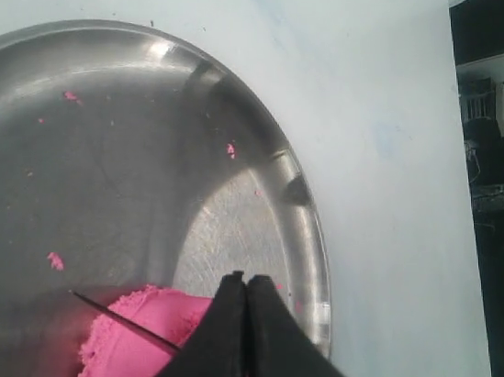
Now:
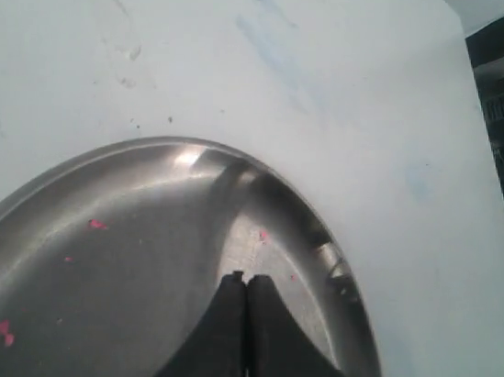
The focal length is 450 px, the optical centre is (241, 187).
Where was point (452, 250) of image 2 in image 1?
[412, 210]
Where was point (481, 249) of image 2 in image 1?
[441, 216]
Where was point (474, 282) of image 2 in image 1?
[430, 243]
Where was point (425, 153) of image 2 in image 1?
[397, 116]
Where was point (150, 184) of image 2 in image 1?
[125, 71]
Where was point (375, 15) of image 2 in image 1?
out of view
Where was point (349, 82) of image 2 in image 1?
[329, 31]
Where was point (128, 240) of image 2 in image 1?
[100, 119]
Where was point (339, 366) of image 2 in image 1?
[292, 282]
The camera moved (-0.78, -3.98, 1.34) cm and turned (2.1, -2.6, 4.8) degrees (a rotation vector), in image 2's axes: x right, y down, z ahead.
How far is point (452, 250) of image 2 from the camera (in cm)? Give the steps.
Match in image 1: (412, 210)
Lens distortion: small
Corrected for the turn = (412, 210) rotated by (-2.1, 2.6, -4.8) degrees = (438, 212)
Shift in y = 212 - 250 = -38 px
Pixels from centre = 212 - 187 = 25 px
Depth = (focal length * move down - pixels from centre * move ahead) / shift = (450 * (-3.98) - 25 * 1.34) / (-38) = (-1791 - 33.5) / (-38) = -1824.5 / (-38) = 48.0 cm
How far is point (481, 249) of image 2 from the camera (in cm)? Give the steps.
Match in image 1: (441, 216)
Lens distortion: small
Corrected for the turn = (441, 216) rotated by (-2.1, 2.6, -4.8) degrees = (469, 215)
Shift in y = 215 - 249 = -34 px
Pixels from centre = 215 - 187 = 28 px
Depth = (focal length * move down - pixels from centre * move ahead) / shift = (450 * (-3.98) - 28 * 1.34) / (-34) = (-1791 - 37.52) / (-34) = -1828.52 / (-34) = 53.8 cm
